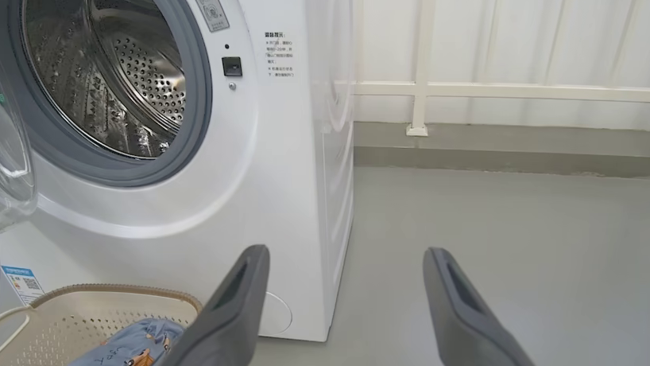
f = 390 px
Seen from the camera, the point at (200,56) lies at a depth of 0.447 m.
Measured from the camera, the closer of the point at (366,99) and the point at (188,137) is the point at (188,137).
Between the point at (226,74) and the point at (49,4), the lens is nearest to the point at (226,74).
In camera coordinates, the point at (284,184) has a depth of 0.495 m.
